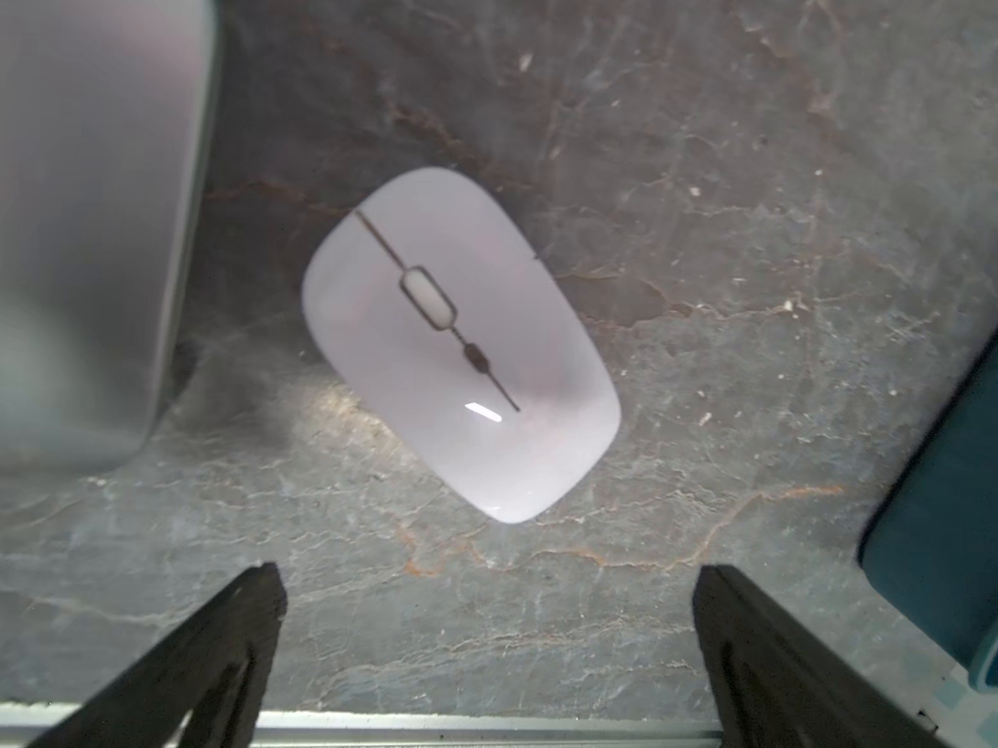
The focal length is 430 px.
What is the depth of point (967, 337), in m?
0.24
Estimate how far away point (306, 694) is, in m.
0.16
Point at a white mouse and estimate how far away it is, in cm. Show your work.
Position in the image: (442, 322)
Endpoints: (380, 416), (551, 275)
Size in pixels = sqrt((551 - 380)^2 + (416 - 275)^2) = 222 px
Real size: about 5.6 cm
Depth = focal length * real size / size in pixels = 430 * 5.6 / 222 = 10.8 cm
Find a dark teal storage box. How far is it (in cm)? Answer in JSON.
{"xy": [981, 537], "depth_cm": 21.8}
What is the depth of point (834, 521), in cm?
25.4
